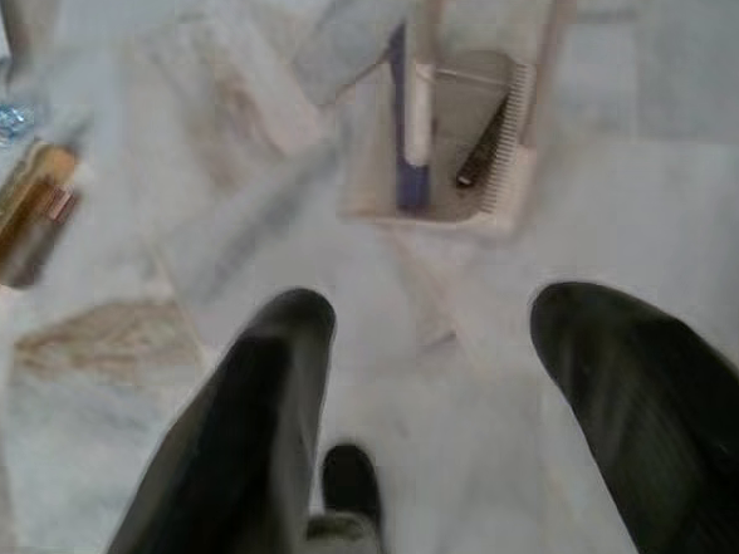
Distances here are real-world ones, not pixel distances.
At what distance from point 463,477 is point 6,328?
2.452ft

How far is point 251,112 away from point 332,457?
1.840 ft

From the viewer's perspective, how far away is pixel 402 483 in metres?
0.684

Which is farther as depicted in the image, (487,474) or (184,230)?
(184,230)

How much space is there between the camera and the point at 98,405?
770mm

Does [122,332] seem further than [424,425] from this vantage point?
Yes

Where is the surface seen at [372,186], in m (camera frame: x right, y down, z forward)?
(0.006, -0.136, 0.769)

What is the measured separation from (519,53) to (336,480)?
2.319ft

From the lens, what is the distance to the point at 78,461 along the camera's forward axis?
2.484 feet

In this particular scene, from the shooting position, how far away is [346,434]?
70.6 cm

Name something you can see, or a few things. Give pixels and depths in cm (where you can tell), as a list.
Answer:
- dustpan (440,146)
- broom (409,122): 61.9 cm

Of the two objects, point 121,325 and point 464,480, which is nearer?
point 464,480

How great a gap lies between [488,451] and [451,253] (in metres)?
0.280

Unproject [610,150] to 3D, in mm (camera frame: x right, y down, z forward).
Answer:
(366, -192, 761)

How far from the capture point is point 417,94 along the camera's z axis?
1.963 ft

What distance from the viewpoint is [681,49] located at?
81.4cm

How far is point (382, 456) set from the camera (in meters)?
0.694

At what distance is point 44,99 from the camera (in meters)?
0.904
